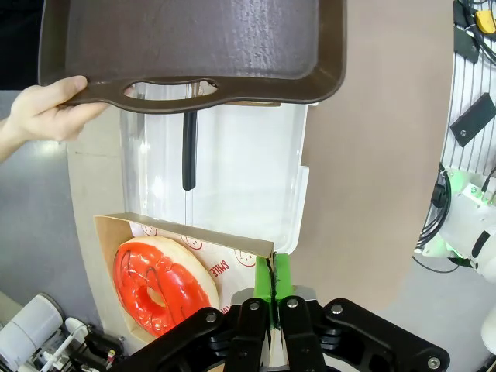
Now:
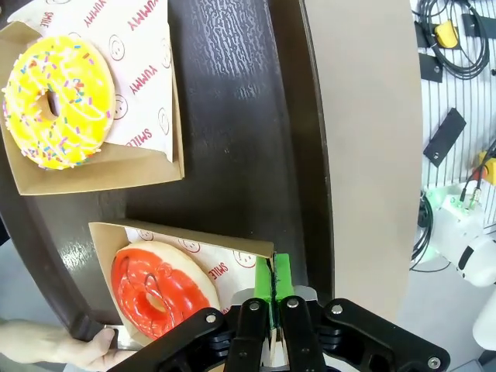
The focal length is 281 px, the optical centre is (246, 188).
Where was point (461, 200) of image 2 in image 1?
[483, 190]
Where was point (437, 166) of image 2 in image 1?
[463, 146]
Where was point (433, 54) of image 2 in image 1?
[471, 34]
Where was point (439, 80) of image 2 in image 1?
[475, 61]
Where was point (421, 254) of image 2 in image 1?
[431, 243]
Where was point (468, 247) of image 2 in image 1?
[484, 232]
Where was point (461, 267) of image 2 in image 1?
[475, 255]
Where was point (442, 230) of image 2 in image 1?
[459, 215]
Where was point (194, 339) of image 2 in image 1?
on the gripper
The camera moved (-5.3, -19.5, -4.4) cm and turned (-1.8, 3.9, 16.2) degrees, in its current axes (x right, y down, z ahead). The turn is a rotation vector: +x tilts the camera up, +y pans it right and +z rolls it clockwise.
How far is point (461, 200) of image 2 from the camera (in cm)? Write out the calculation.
Match in image 1: (483, 190)
Lens distortion: too large to triangulate
Depth ≈ 58.5 cm
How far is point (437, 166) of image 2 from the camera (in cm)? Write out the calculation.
Match in image 1: (463, 146)
Lens distortion: too large to triangulate
Depth ≈ 58.7 cm
